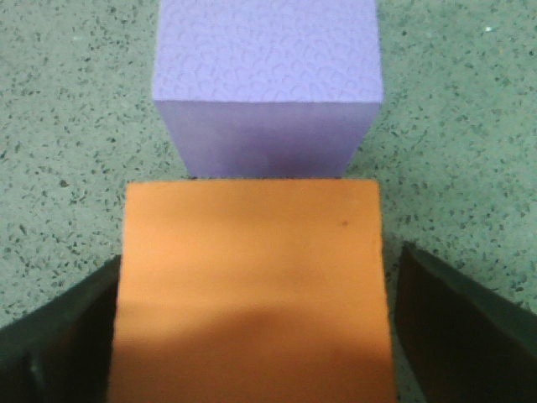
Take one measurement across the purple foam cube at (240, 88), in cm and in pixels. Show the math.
Physical size ≈ 5.9 cm
Edges: (153, 88), (383, 88)
Size in the image = 383 - 153 = 230 px
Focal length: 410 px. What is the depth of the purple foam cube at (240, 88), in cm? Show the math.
Distance = focal length × physical size / size in the image = 410 × 5.9 / 230 = 10.5 cm
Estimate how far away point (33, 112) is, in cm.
17.0
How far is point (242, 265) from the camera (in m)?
0.091
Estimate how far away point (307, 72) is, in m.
0.108
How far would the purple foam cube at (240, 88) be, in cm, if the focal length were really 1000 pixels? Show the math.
Distance = focal length × physical size / size in the image = 1000 × 5.9 / 230 = 25.7 cm
